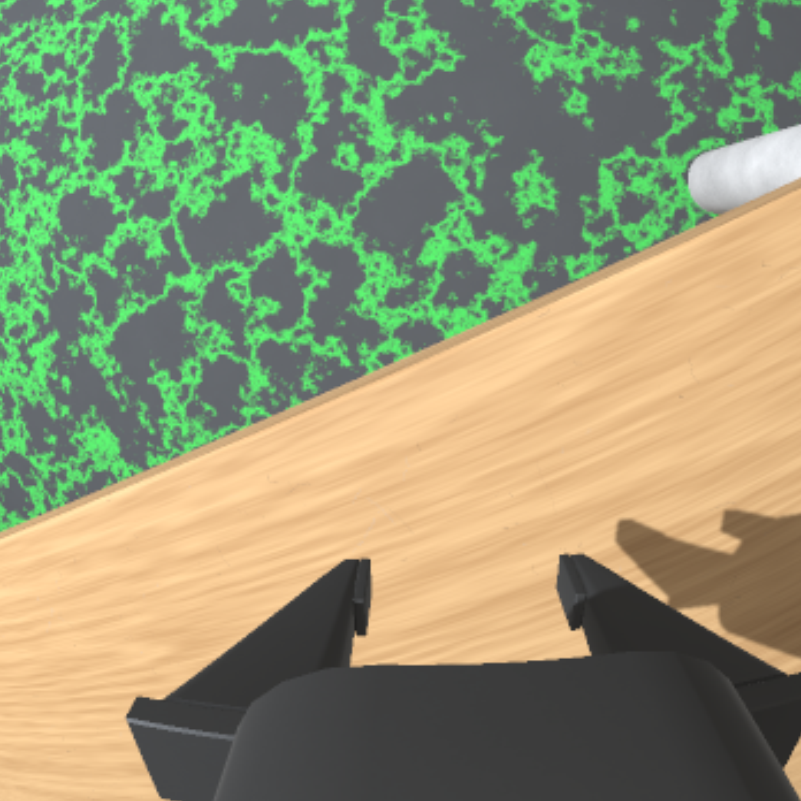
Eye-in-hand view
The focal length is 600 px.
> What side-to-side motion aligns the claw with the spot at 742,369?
0.118 meters right, approximately.
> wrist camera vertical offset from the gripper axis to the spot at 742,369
Estimate: 0.023 meters up.
